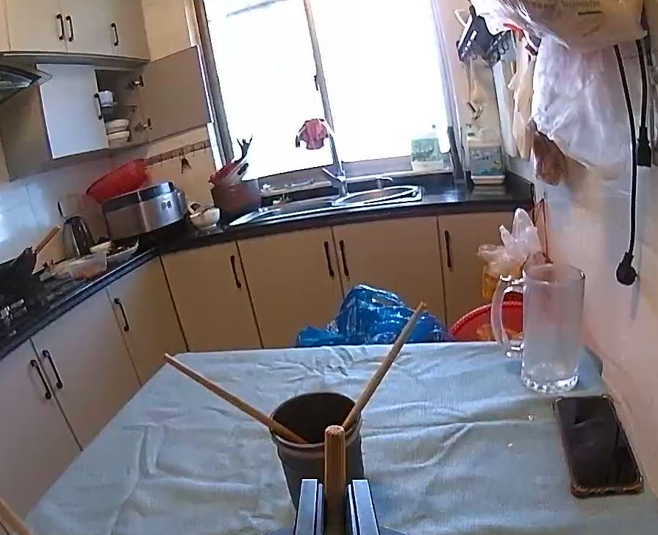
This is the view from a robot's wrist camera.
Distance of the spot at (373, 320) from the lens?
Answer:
The spot at (373, 320) sits about 103.9 centimeters away.
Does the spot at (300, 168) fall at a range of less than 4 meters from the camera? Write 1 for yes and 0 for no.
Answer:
1
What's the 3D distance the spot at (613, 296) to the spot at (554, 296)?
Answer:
About 38.8 centimeters, straight-line.
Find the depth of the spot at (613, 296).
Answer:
Its depth is about 74.8 centimeters.
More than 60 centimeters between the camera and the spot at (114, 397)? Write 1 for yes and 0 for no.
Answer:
1
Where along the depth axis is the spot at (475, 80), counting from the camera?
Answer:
Close to 170.1 centimeters.
